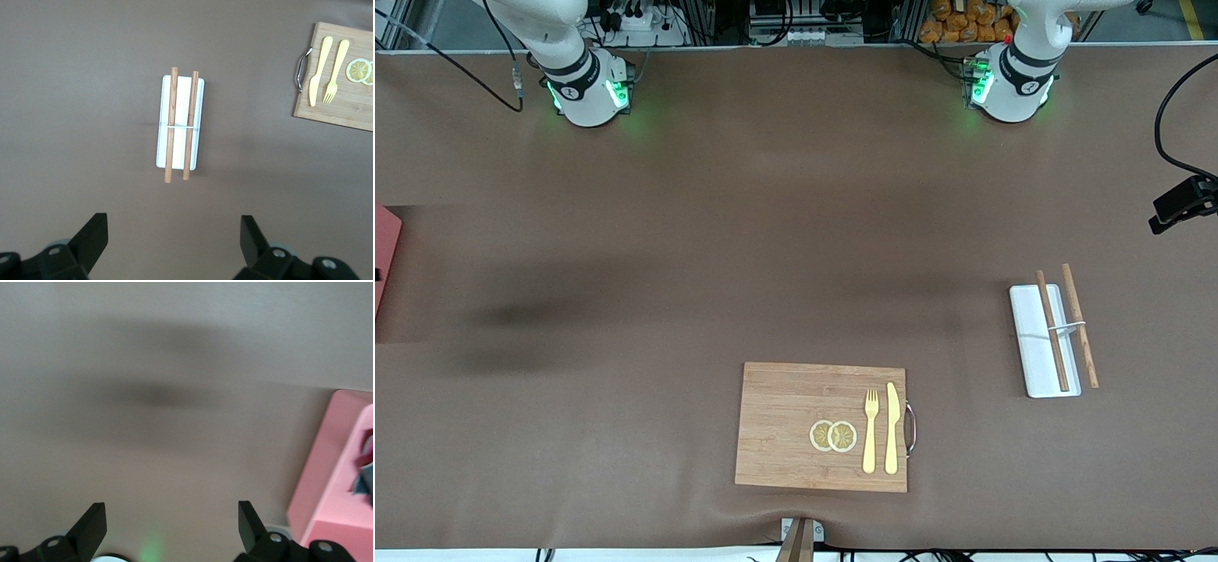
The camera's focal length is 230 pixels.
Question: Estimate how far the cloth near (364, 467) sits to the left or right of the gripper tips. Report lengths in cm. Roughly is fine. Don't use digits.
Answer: Right by thirty-four centimetres.

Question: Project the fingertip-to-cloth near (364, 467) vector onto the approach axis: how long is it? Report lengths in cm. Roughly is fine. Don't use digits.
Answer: Twenty-four centimetres.

